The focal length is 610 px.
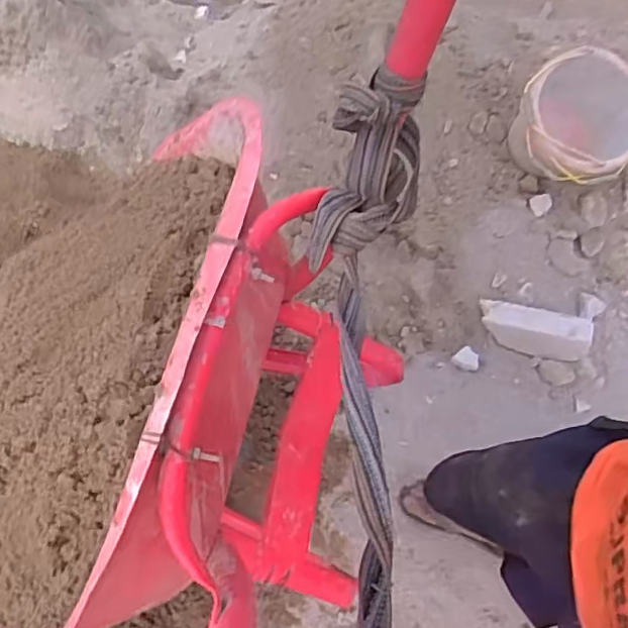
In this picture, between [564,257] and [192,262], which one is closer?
[192,262]

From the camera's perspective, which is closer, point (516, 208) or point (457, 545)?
point (457, 545)

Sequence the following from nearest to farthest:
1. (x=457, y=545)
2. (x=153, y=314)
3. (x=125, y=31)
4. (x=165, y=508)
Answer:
(x=165, y=508) < (x=153, y=314) < (x=457, y=545) < (x=125, y=31)

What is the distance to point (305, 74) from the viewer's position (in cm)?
156.3

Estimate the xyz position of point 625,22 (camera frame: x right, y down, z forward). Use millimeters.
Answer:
(1166, -1091, 2285)

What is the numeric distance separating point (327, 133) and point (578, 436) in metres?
1.109

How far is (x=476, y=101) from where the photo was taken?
5.329 feet

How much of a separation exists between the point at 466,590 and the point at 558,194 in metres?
0.990

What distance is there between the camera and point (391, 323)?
1.526 meters

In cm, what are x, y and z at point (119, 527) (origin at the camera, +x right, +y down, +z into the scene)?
(-14.2, 15.7, 44.7)

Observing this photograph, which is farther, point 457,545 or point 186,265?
point 457,545

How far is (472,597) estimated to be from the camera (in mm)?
1295

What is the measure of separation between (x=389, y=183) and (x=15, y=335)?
40.6 cm

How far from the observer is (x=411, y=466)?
1383mm

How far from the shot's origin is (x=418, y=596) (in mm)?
1297

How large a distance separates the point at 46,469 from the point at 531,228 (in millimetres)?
1329

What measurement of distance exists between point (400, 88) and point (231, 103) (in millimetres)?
1276

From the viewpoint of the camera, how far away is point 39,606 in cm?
55.4

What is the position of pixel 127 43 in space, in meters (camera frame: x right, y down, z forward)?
(-0.600, -0.870, 1.965)

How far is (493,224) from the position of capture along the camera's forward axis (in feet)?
5.042

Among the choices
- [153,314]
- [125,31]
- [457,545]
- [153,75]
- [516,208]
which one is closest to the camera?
[153,314]

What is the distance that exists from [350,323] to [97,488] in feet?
0.878

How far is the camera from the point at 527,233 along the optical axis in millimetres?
1548
